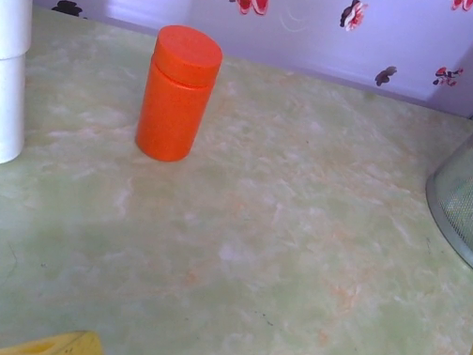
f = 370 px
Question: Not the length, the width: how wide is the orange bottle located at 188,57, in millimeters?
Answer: 48 millimeters

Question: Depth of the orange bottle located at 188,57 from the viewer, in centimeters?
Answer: 27 centimeters

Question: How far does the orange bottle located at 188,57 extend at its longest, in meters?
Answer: 0.12 meters

